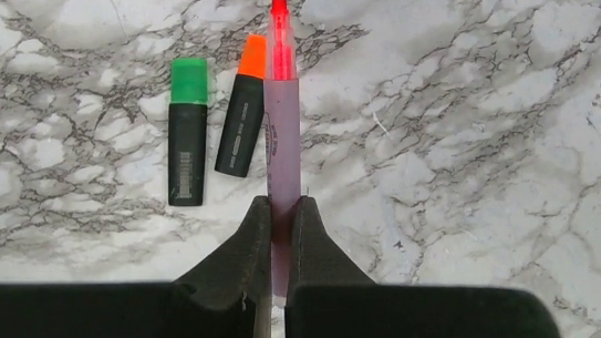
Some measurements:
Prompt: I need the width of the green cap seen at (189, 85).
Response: approximately 0.024 m

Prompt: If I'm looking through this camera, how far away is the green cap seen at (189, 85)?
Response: approximately 0.312 m

